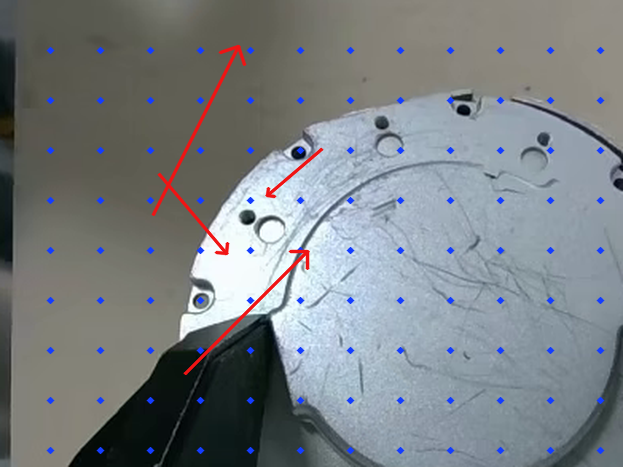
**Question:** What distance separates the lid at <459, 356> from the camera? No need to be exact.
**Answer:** Roughly 93 mm from the viewpoint.

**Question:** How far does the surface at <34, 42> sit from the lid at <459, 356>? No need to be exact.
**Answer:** That's roughly 157 mm.

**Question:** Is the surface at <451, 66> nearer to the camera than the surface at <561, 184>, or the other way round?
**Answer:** The closer one is the surface at <561, 184>.

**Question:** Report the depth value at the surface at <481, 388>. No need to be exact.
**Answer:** The depth is 91 mm.

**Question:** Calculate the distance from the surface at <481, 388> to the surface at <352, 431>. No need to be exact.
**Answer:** My estimate is 20 mm.

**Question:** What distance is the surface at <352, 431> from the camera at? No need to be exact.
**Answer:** Looks like 92 mm.

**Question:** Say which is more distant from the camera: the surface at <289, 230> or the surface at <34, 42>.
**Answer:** the surface at <34, 42>

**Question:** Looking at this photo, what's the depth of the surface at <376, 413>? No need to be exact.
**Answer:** Around 92 mm.

